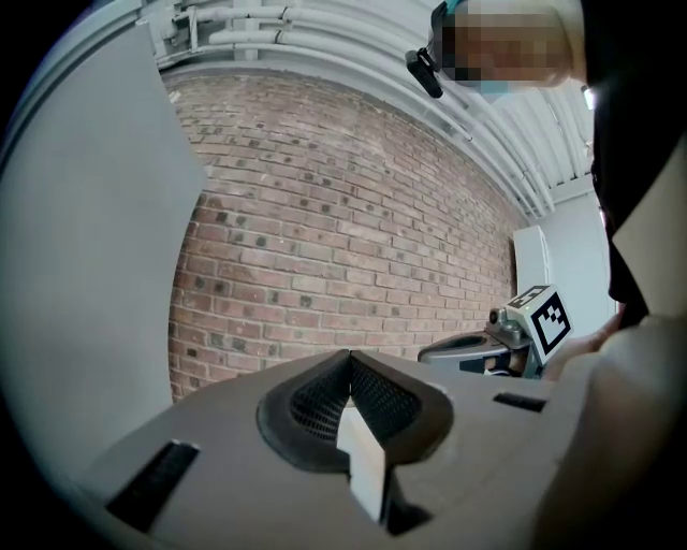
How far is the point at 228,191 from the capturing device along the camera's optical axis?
18.84 inches

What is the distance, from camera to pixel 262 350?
47.4 centimetres

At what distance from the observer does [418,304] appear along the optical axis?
694 millimetres

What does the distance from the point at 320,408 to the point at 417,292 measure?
27.92 inches

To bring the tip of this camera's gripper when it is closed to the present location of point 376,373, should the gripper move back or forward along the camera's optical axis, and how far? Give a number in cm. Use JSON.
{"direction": "back", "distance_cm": 3.0}

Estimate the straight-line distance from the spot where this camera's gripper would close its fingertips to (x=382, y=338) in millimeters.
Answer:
568

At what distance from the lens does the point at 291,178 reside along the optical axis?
0.561 metres

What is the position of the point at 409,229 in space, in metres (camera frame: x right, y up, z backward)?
(0.297, 0.211, -0.720)

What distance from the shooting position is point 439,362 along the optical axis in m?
0.143

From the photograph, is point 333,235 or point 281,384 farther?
point 333,235

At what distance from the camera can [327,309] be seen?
1.842 feet

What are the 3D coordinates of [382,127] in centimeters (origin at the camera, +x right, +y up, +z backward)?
(21.7, 88.4, -76.3)

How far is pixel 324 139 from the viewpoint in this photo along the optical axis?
2.056 ft

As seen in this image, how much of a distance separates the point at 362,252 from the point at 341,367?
555 mm

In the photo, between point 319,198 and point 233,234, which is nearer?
point 233,234

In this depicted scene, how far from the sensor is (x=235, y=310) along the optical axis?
46.0 cm

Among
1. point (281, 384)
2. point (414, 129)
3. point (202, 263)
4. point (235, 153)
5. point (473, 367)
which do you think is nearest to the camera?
point (281, 384)

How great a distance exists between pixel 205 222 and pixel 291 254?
33.5cm

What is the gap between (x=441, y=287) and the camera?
757 mm

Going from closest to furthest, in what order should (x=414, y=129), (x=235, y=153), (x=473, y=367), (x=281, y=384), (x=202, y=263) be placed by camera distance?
(x=281, y=384), (x=473, y=367), (x=202, y=263), (x=235, y=153), (x=414, y=129)

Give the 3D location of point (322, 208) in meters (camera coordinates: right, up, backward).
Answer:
(-0.092, 0.250, -0.591)

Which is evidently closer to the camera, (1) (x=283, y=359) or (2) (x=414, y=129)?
(1) (x=283, y=359)

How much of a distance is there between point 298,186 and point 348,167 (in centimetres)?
25.2

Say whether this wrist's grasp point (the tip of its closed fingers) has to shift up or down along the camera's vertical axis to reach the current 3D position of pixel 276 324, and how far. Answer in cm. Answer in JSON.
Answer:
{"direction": "down", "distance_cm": 11.6}

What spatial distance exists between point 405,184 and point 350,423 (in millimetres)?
1077

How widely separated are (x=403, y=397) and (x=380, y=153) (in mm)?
970

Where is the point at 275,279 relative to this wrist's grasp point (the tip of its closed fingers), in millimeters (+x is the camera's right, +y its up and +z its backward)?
(-246, 34, -404)
